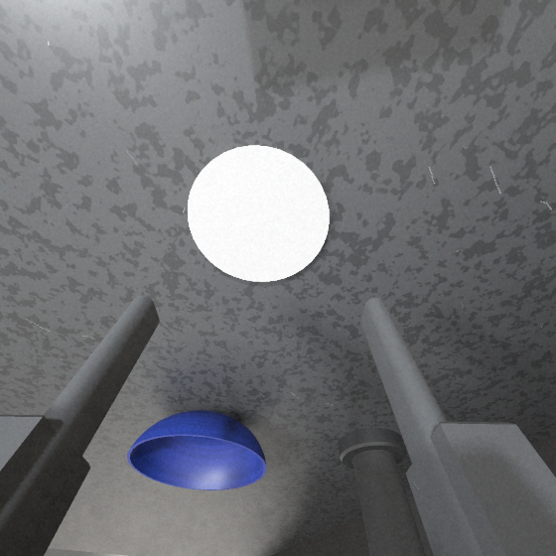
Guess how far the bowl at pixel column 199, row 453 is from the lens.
~36.3 centimetres.
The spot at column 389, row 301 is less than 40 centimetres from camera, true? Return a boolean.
True
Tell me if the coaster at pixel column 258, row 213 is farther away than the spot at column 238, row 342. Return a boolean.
False
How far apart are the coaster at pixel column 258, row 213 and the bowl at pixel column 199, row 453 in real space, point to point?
~36.5 centimetres.
